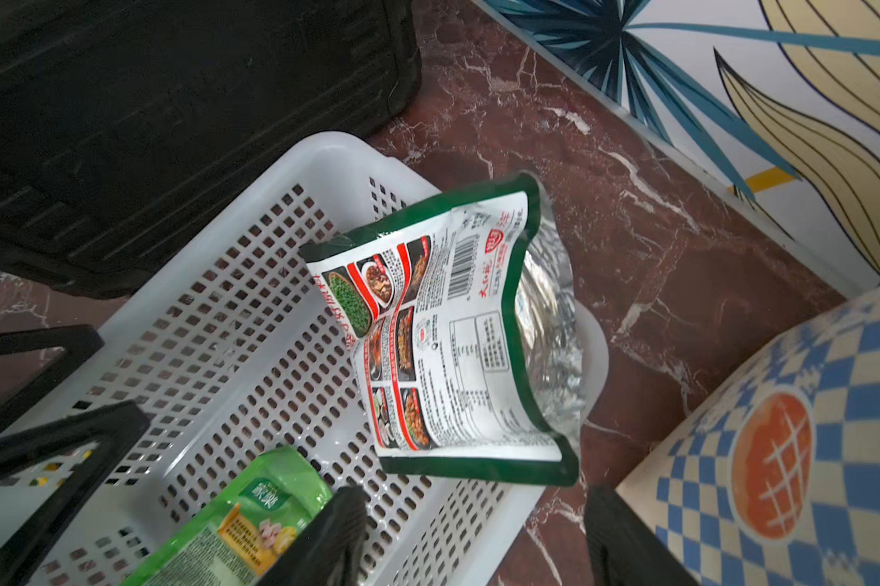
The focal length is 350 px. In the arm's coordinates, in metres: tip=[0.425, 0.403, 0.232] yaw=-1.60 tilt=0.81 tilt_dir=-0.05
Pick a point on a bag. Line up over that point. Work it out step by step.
Bag: at (845, 428)
Where the gripper would land: (468, 466)
Offset right in the picture: about 0.116 m
Offset up in the picture: about 0.019 m
Picture right, in the arm's axes = (cos(yaw), sin(yaw)) = (cos(-1.60), sin(-1.60)) = (-0.029, -1.000)
Picture up, in the arm's axes = (-sin(yaw), cos(yaw)) = (1.000, -0.029)
Move = offset right * picture right + offset up * picture up = 0.116 * (-0.029, -1.000) + 0.019 * (1.000, -0.029) = (0.016, -0.117) m
New position = tip + move = (0.425, 0.403) + (0.016, -0.117) = (0.441, 0.286) m
Length of the move = sqrt(0.016^2 + (-0.117)^2) = 0.118 m
Already lined up (within 0.02 m)? 0.118 >= 0.02, so no
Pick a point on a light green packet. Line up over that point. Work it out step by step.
Light green packet: at (237, 532)
Where the gripper would land: (468, 466)
Offset right in the picture: about -0.164 m
Offset up in the picture: about -0.046 m
Picture right, in the arm's axes = (cos(yaw), sin(yaw)) = (cos(-1.60), sin(-1.60)) = (-0.029, -1.000)
Picture up, in the arm's axes = (-sin(yaw), cos(yaw)) = (1.000, -0.029)
Move = offset right * picture right + offset up * picture up = -0.164 * (-0.029, -1.000) + (-0.046) * (1.000, -0.029) = (-0.041, 0.165) m
New position = tip + move = (0.425, 0.403) + (-0.041, 0.165) = (0.384, 0.568) m
Length of the move = sqrt((-0.041)^2 + 0.165^2) = 0.170 m
Already lined up (within 0.02 m)? 0.170 >= 0.02, so no
